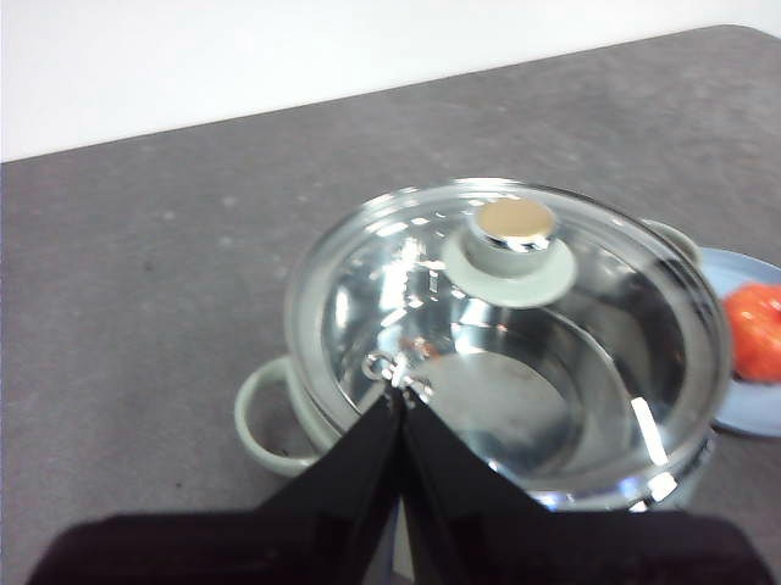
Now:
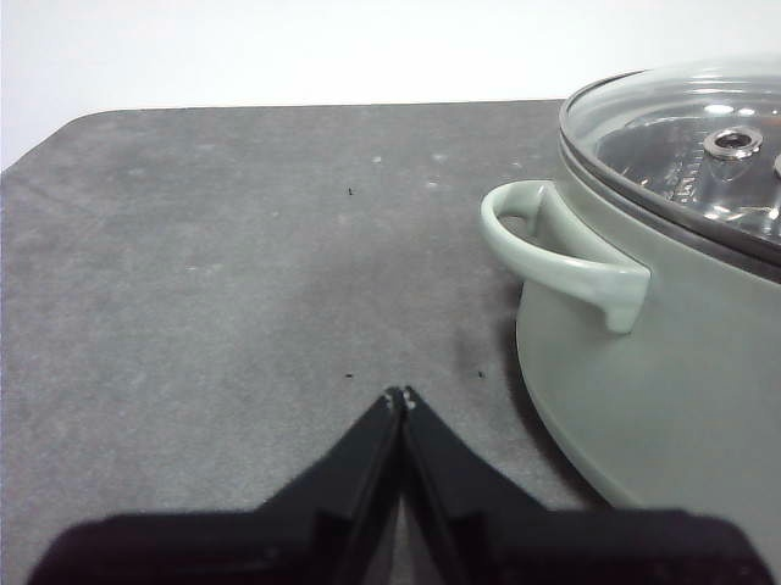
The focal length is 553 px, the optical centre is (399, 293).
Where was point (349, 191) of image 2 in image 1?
[146, 267]
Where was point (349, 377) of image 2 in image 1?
[178, 485]
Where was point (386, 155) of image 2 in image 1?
[177, 208]
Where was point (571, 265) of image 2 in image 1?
[291, 464]
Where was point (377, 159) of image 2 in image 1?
[169, 215]
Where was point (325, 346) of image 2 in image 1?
[153, 461]
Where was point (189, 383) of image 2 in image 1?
[41, 534]
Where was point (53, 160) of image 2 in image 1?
out of view
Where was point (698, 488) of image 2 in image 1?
[404, 560]
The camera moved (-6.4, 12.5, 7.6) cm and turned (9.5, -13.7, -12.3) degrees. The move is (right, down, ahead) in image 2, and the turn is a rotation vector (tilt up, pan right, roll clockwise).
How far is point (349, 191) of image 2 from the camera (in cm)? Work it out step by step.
Match in image 1: (146, 267)
Lens distortion: small
Corrected for the turn = (146, 267) rotated by (-9.5, 13.7, 12.3) degrees = (293, 321)
Disparity in y = 321 - 191 = 130 px
Pixels from centre = 321 - 293 = 28 px
Depth = (focal length × move down - pixels from centre × move ahead) / disparity = (553 × 12.5 - 28 × 7.6) / 130 = (6912.5 - 212.8) / 130 = 6699.7 / 130 = 51.5 cm
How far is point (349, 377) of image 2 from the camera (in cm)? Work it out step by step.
Match in image 1: (178, 485)
Lens distortion: small
Corrected for the turn = (178, 485) rotated by (-9.5, 13.7, 12.3) degrees = (266, 537)
Disparity in y = 537 - 377 = 160 px
Pixels from centre = 537 - 293 = 244 px
Depth = (focal length × move down - pixels from centre × move ahead) / disparity = (553 × 12.5 - 244 × 7.6) / 160 = (6912.5 - 1854.4) / 160 = 5058.1 / 160 = 31.6 cm
